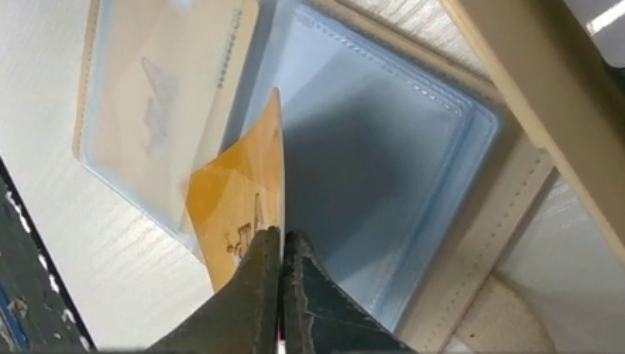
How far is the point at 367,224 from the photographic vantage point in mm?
161

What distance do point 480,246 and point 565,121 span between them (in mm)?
56

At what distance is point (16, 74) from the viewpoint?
0.872 ft

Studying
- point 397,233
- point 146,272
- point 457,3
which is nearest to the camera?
point 457,3

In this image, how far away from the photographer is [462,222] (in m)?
0.149

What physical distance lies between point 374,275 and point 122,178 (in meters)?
0.104

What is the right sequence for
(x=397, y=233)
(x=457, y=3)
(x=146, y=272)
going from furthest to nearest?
1. (x=146, y=272)
2. (x=397, y=233)
3. (x=457, y=3)

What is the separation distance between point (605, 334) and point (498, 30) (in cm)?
7.8

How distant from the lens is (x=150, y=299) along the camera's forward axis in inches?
9.50

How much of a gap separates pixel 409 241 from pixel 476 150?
3.1 cm

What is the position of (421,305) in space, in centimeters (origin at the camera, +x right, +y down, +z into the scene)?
(2.9, 3.4, 16.3)

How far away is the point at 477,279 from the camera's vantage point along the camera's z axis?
5.92 inches

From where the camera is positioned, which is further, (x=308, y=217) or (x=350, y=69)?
(x=308, y=217)

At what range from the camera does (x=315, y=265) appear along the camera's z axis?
0.386ft

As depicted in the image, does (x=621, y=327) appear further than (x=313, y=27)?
No

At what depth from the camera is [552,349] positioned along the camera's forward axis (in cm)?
14.4

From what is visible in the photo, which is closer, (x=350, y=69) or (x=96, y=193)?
(x=350, y=69)

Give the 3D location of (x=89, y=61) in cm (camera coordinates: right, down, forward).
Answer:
(-8.0, -4.2, 21.6)

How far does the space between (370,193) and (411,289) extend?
2.7cm

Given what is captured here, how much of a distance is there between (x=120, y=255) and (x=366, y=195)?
13.0cm

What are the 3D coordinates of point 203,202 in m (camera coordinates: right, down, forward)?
(-0.031, 0.007, 0.172)

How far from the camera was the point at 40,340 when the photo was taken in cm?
30.8

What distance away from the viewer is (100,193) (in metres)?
0.246
